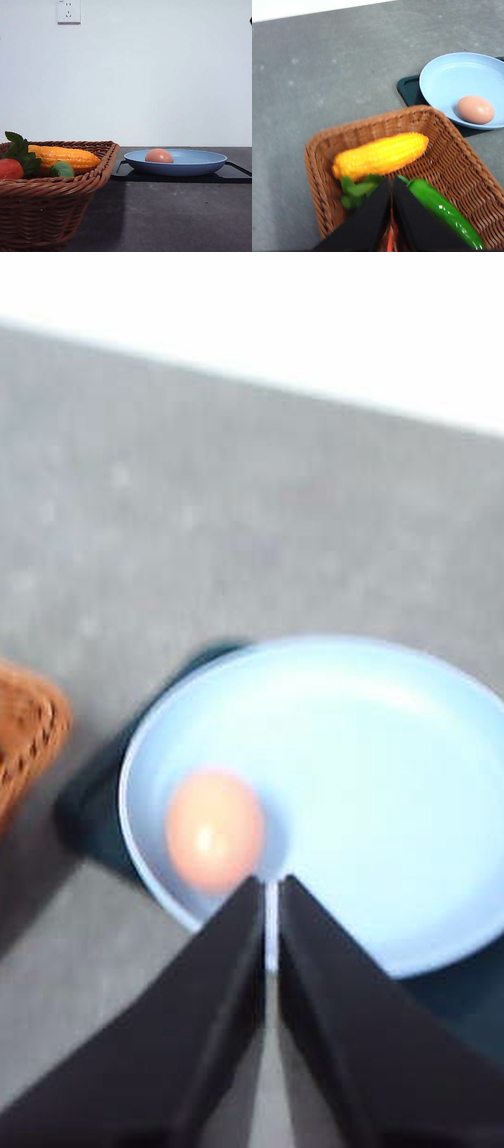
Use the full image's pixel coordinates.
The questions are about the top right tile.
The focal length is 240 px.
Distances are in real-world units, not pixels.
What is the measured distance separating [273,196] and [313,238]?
0.08 m

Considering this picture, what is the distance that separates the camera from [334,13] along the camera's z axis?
2.181ft

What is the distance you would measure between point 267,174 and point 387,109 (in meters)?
0.21

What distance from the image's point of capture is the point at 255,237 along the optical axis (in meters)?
0.30

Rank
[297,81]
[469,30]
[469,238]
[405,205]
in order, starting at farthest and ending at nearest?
1. [469,30]
2. [297,81]
3. [469,238]
4. [405,205]

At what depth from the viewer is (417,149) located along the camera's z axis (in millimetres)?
321

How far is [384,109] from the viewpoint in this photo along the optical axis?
1.419 feet

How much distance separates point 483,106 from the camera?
373mm

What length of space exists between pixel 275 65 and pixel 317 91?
0.12m

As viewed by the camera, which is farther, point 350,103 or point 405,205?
point 350,103

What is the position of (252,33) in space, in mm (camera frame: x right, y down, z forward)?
(-299, -220, 595)

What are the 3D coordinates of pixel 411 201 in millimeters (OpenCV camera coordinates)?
(14, 31, 98)

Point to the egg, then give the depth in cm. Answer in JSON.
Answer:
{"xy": [475, 109], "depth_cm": 37.3}

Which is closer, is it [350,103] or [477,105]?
[477,105]

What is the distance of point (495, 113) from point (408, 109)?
18.2cm

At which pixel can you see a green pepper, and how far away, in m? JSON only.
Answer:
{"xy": [440, 207], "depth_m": 0.273}

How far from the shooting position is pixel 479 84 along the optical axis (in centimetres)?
47.2

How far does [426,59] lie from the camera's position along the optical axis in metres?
0.53

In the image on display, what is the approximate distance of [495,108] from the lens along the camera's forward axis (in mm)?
428

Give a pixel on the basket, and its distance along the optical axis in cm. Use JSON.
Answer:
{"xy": [459, 163], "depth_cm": 30.7}
